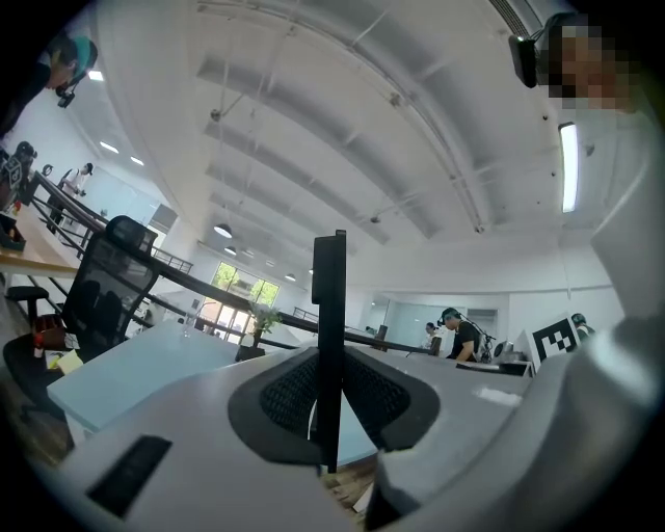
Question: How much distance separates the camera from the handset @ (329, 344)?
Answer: Seen from the camera, the handset @ (329, 344) lies at a depth of 0.3 ft.

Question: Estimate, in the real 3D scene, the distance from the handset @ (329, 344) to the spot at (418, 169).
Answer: A string stretched from the handset @ (329, 344) to the spot at (418, 169) would measure 10.3 ft.

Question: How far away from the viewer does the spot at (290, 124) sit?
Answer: In this image, the depth of the spot at (290, 124) is roughly 6.6 ft.

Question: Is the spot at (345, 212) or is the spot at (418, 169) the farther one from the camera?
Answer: Out of the spot at (345, 212) and the spot at (418, 169), the one further from the camera is the spot at (345, 212).

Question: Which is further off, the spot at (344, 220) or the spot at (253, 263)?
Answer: In terms of distance to the camera, between the spot at (344, 220) and the spot at (253, 263) the larger belongs to the spot at (253, 263).

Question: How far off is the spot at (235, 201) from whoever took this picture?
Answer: Seen from the camera, the spot at (235, 201) lies at a depth of 15.8 ft.

